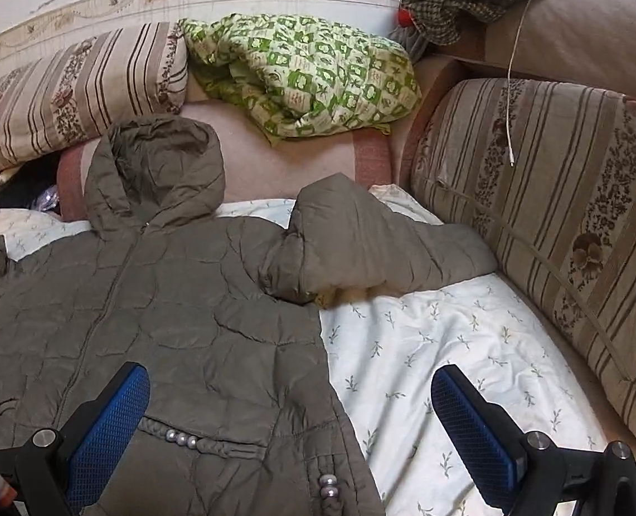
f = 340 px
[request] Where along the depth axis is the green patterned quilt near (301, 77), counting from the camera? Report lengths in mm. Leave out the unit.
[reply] 593
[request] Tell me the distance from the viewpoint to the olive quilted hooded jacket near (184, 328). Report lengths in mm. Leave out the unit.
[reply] 360
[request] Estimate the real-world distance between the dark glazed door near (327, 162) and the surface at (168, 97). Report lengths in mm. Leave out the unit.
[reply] no dark glazed door visible
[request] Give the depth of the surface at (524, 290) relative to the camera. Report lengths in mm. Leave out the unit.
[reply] 477
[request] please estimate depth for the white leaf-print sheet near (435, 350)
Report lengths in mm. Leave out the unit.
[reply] 385
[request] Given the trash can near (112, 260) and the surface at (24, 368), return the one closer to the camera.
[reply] no trash can in view
